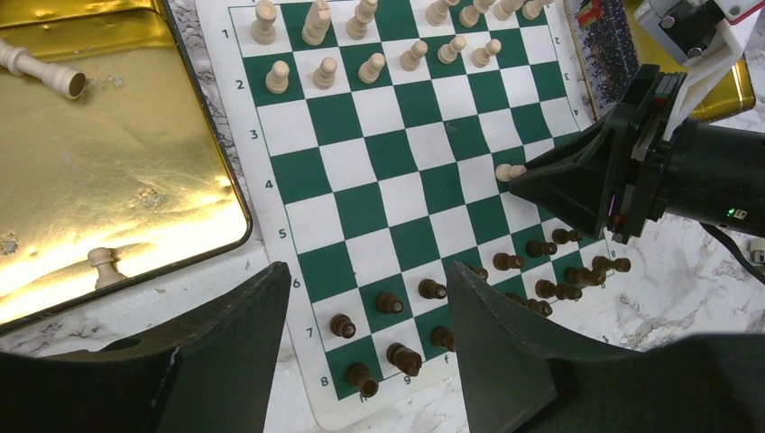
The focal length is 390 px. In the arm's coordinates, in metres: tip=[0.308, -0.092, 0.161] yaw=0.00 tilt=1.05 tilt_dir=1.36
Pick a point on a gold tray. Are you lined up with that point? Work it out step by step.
Gold tray: at (118, 179)
Spot straight below the gripper: (305, 273)
Gap right in the image ≈ -0.120 m
Gap up in the image ≈ 0.059 m
Image right, in the arm's axes = (cos(yaw), sin(yaw)) = (cos(0.00), sin(0.00)) = (1.000, 0.000)
Image up, in the arm's axes = (-sin(yaw), cos(yaw)) = (0.000, 1.000)
Move = gap right × image right + gap up × image up = -0.120 × (1.000, 0.000) + 0.059 × (0.000, 1.000) = (-0.120, 0.059) m
Goal = tip + move = (0.308, -0.092) + (-0.120, 0.059) = (0.188, -0.033) m
Length of the move = √((-0.120)² + 0.059²) = 0.134 m
Lined up (within 0.02 m)? 0.134 ≥ 0.02, so no
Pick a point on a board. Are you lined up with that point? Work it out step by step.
Board: at (370, 158)
Spot straight below the gripper: (305, 273)
Gap right in the image ≈ 0.047 m
Gap up in the image ≈ 0.090 m
Image right, in the arm's axes = (cos(yaw), sin(yaw)) = (cos(0.00), sin(0.00)) = (1.000, 0.000)
Image up, in the arm's axes = (-sin(yaw), cos(yaw)) = (0.000, 1.000)
Move = gap right × image right + gap up × image up = 0.047 × (1.000, 0.000) + 0.090 × (0.000, 1.000) = (0.047, 0.090) m
Goal = tip + move = (0.308, -0.092) + (0.047, 0.090) = (0.355, -0.002) m
Length of the move = √(0.047² + 0.090²) = 0.102 m
Lined up (within 0.02 m)? 0.102 ≥ 0.02, so no
